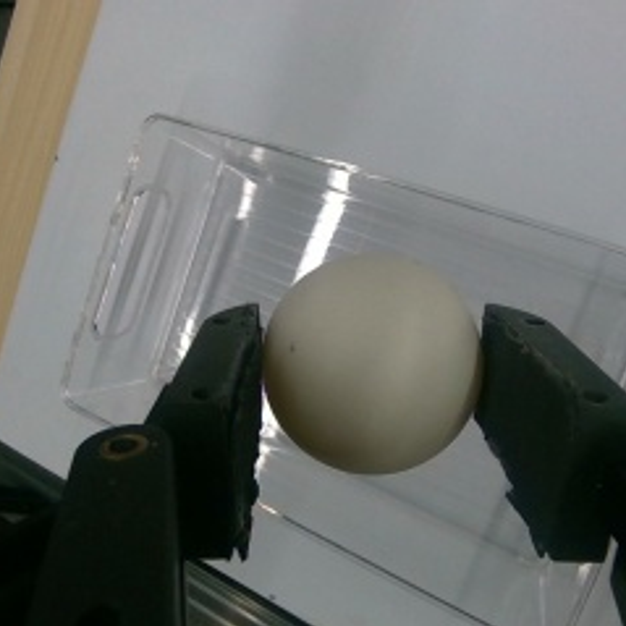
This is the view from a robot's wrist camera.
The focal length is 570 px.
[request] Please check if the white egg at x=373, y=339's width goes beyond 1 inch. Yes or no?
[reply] yes
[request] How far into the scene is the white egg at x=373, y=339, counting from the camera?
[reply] Looks like 0.093 metres.
